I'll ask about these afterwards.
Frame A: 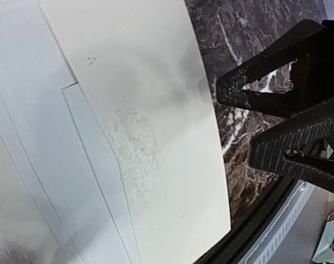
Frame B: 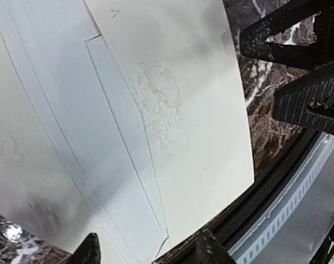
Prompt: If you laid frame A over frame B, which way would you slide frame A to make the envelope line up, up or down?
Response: Up

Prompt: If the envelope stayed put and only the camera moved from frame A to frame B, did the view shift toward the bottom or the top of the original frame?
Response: The bottom

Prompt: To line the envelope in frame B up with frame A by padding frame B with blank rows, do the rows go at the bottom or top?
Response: Top

